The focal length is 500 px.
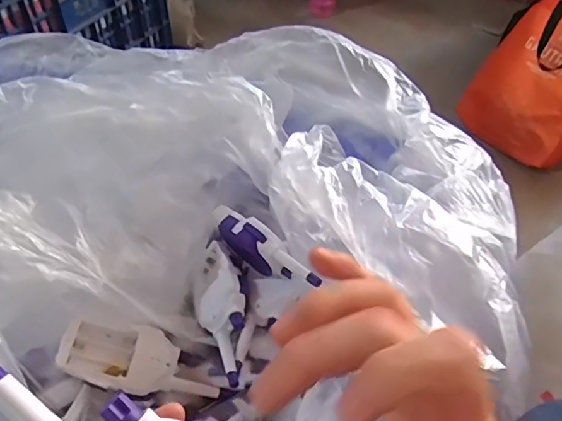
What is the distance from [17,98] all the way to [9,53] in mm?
364

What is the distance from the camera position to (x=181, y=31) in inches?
64.06

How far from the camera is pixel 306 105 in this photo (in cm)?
61.5

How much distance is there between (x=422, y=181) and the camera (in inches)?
20.19

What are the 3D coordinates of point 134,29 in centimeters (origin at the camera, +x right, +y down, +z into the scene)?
(-40.7, -50.1, 137.8)

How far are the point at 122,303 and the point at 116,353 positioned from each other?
57mm

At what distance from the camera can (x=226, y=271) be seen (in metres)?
0.517

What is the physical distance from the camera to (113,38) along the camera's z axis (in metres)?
1.321

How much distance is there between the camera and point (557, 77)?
1.117 meters

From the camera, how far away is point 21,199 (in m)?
0.455

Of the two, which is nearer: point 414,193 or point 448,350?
point 448,350

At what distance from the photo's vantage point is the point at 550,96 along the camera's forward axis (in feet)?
3.722

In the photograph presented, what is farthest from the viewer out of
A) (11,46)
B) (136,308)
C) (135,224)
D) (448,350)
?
(11,46)

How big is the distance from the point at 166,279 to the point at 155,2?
1157 millimetres

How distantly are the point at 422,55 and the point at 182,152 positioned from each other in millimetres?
1363

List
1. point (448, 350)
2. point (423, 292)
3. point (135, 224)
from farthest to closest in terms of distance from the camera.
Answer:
1. point (135, 224)
2. point (423, 292)
3. point (448, 350)

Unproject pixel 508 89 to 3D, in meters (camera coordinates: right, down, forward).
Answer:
(0.527, -0.281, 1.158)

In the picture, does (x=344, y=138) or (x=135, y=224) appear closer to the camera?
(x=135, y=224)

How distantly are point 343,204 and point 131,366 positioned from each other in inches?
9.92

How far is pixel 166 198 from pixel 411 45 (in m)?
1.366

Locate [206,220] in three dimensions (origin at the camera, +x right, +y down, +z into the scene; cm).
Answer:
(-8.4, 1.2, 56.2)

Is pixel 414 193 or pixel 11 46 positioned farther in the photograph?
pixel 11 46

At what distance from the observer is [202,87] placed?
1.623 feet
